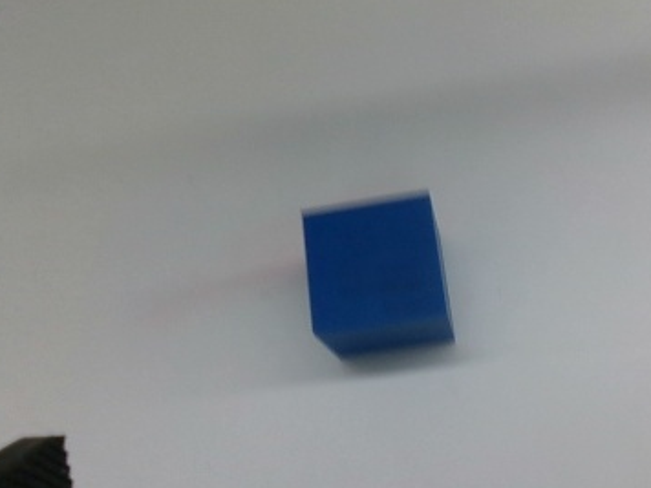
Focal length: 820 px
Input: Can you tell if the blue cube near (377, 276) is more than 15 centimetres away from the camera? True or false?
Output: true
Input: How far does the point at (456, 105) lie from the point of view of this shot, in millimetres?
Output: 380 millimetres
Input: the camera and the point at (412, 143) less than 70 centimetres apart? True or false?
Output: true
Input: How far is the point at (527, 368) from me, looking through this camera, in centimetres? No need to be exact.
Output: 33 centimetres
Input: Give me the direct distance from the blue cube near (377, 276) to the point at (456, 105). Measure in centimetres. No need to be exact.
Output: 11 centimetres
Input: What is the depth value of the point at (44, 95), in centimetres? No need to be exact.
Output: 43 centimetres
